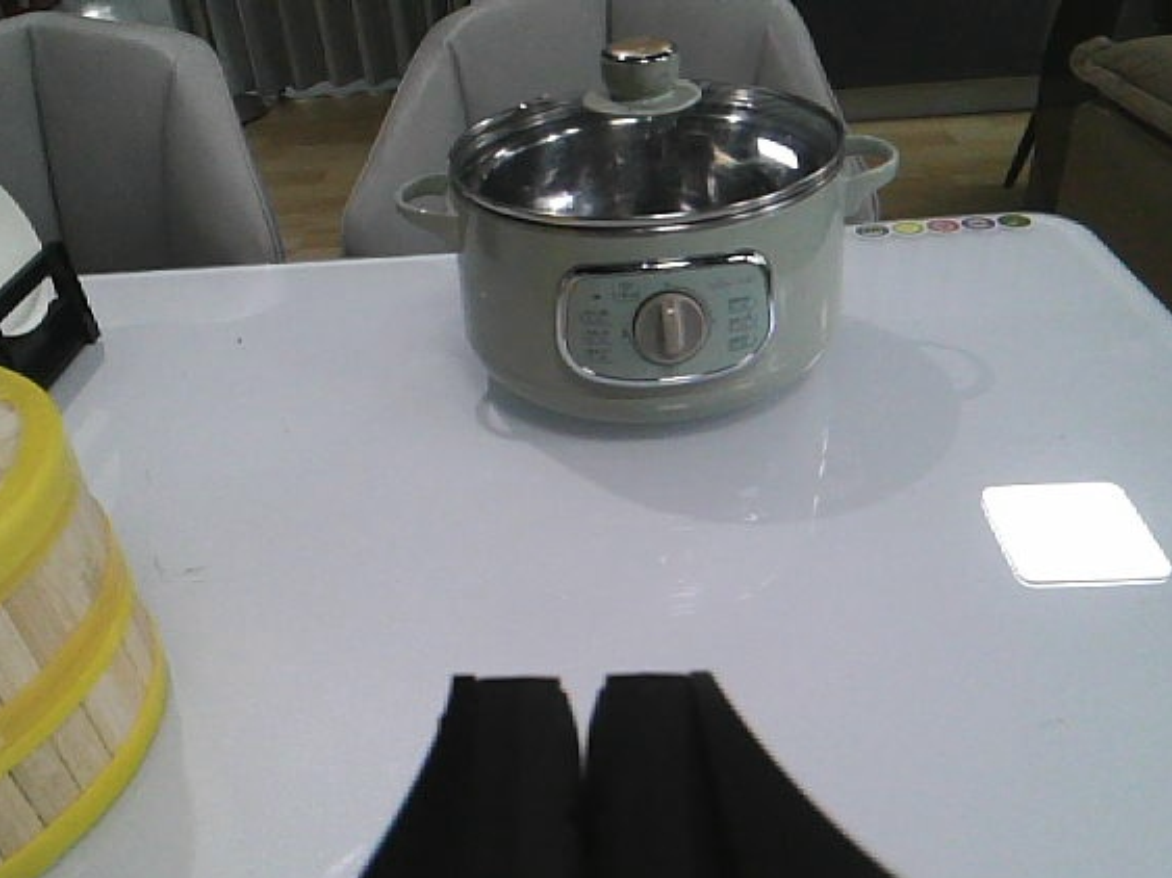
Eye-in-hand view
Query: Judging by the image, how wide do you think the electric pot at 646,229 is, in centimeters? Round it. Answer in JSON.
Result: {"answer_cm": 25}
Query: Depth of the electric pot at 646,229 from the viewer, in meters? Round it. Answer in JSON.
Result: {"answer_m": 0.53}
